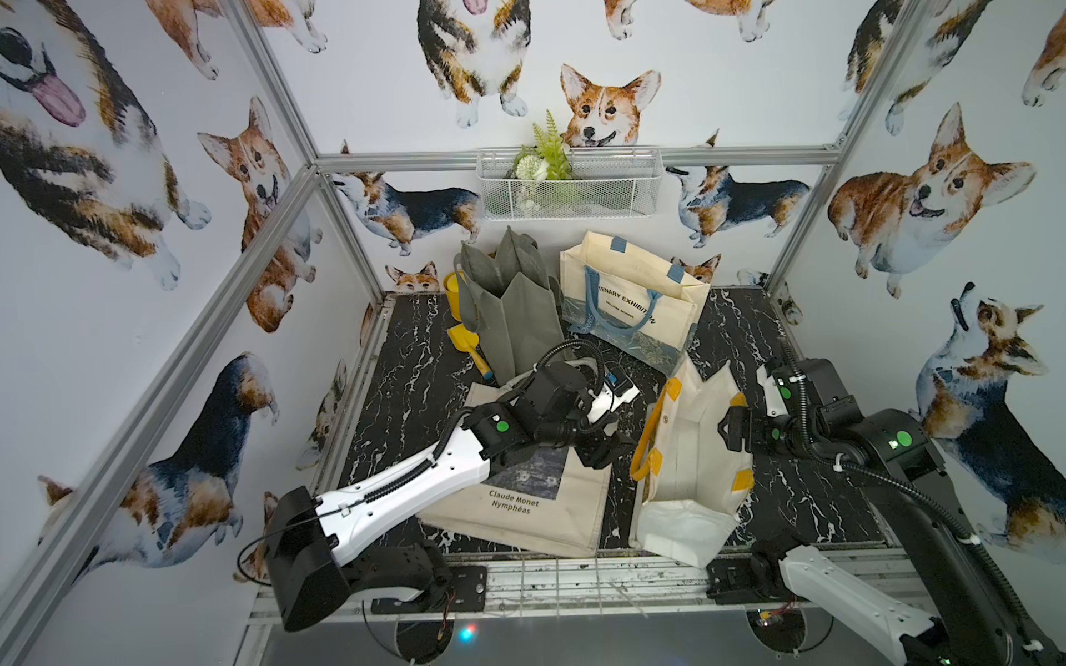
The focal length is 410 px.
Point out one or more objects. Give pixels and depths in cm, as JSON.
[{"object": "artificial green fern plant", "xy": [547, 160], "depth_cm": 83.4}, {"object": "white wire mesh basket", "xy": [604, 182], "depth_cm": 86.0}]
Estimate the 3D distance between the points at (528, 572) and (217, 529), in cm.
52.1
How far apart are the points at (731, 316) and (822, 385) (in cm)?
72.2
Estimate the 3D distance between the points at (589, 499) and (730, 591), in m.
0.292
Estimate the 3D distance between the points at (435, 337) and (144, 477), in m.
0.652
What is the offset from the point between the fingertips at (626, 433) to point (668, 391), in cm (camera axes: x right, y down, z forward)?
8.8, -6.0, 6.5
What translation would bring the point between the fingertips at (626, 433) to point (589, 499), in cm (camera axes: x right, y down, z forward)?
-5.3, 16.8, 13.3
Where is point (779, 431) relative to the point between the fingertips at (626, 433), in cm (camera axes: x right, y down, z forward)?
18.8, -3.6, -13.3
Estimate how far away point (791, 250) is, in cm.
114.7
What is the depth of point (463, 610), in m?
0.731
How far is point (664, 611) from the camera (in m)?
0.734
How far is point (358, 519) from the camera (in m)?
0.422
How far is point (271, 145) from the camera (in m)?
0.822
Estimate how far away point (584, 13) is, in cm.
75.6
